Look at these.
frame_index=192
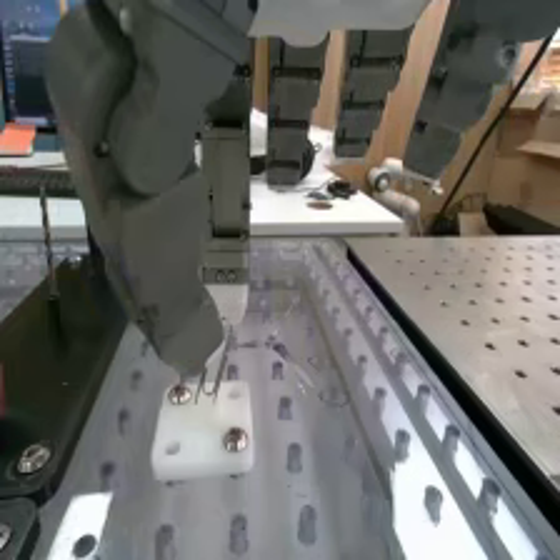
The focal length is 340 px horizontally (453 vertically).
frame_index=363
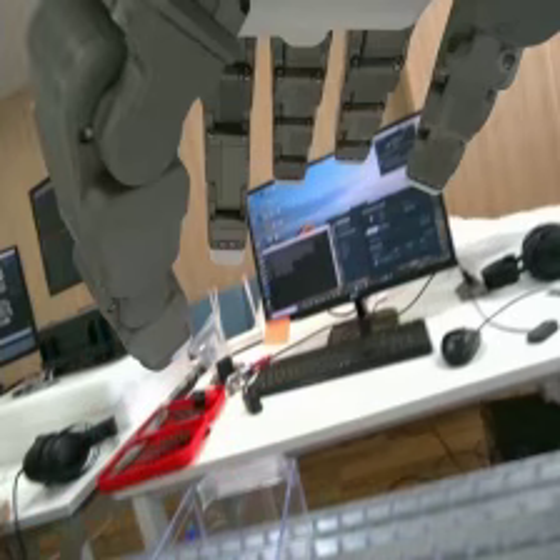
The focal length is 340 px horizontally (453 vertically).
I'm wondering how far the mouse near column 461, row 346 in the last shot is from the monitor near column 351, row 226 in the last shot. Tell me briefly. They're about 39.2 cm apart.
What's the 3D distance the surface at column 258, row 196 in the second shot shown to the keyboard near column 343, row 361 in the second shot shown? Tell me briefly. ~44.9 cm
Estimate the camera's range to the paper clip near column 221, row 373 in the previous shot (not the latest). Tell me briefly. Around 17.0 cm.
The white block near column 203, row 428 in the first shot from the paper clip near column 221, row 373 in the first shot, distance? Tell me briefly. I get 3.3 cm.
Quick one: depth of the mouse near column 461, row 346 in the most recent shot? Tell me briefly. Estimated at 62.8 cm.
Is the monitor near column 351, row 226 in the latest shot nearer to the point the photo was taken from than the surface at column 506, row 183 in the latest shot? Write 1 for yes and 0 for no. 1
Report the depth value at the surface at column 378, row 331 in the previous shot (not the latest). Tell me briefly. I'd estimate 22.0 cm.
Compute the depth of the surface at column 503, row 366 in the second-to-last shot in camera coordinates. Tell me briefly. Somewhere near 19.7 cm.
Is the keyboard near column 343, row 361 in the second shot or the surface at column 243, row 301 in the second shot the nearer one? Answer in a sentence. The keyboard near column 343, row 361 in the second shot is closer.
